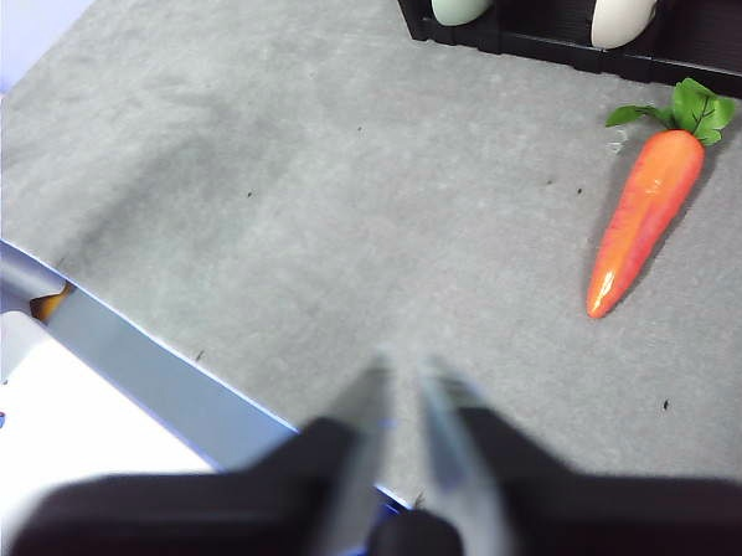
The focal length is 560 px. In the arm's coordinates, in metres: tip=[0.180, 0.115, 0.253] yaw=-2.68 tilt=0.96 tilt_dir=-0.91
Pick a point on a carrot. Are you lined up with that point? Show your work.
Carrot: pixel (645, 216)
Where the gripper would land if lowered vertically: (513, 514)
Offset right in the image ≈ 0.107 m
Offset up in the image ≈ 0.170 m
Image right, in the arm's axes = (cos(yaw), sin(yaw)) = (cos(-2.68), sin(-2.68)) = (-0.895, -0.445)
Image up, in the arm's axes = (-sin(yaw), cos(yaw)) = (0.445, -0.895)
Move = offset right × image right + offset up × image up = 0.107 × (-0.895, -0.445) + 0.170 × (0.445, -0.895) = (-0.020, -0.200) m
Target = tip + move = (0.180, 0.115) + (-0.020, -0.200) = (0.160, -0.085) m
Length of the move = √((-0.020)² + (-0.200)²) = 0.201 m
Lined up (within 0.02 m)? 0.201 ≥ 0.02, so no
